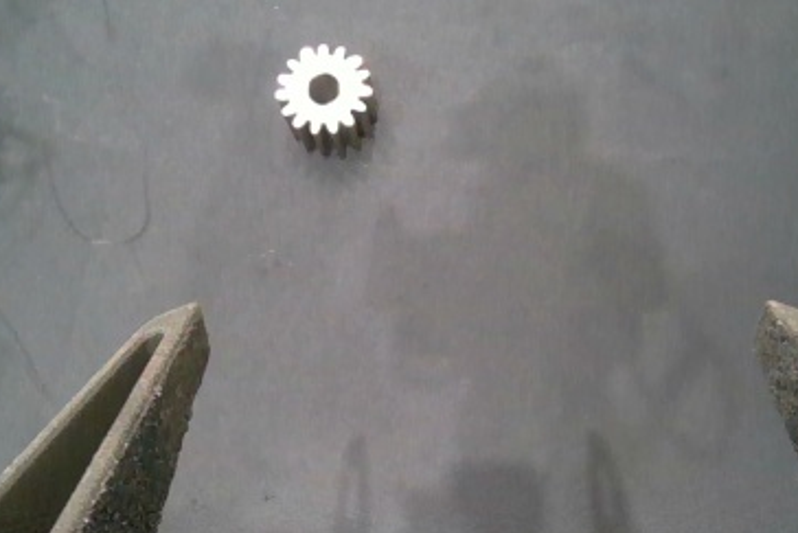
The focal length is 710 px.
The small gear at 325,93 has a width of 1.6in.
Along the camera's viewing axis, the small gear at 325,93 is 12.6in out.
